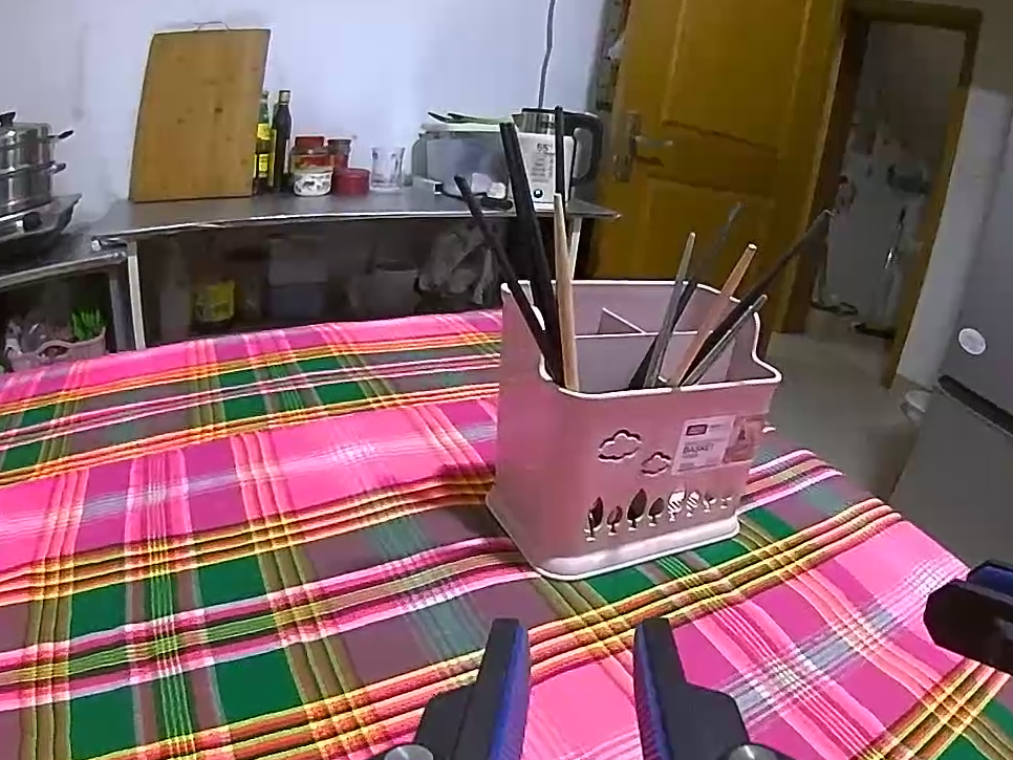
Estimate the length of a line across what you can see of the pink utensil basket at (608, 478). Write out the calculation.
Actual size ~ 18.0 cm
Edges: (625, 566), (644, 282)
Apparent size = sqrt((644 - 625)**2 + (566 - 282)**2) = 285 px
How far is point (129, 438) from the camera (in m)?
0.397
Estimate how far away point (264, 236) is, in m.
1.371
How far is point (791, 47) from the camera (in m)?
1.624
